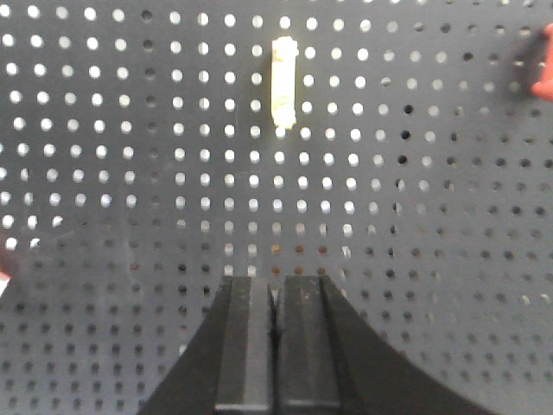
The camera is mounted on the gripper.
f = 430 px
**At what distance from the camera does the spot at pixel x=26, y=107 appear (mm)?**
The spot at pixel x=26, y=107 sits about 266 millimetres away.

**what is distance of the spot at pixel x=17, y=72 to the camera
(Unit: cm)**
Maybe 26.1 centimetres.

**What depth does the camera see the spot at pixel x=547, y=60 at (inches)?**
Roughly 10.0 inches.

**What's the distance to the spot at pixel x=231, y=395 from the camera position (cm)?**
Maybe 6.9 centimetres.

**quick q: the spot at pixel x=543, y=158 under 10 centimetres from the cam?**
nope

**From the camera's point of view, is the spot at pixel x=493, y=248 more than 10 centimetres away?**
yep

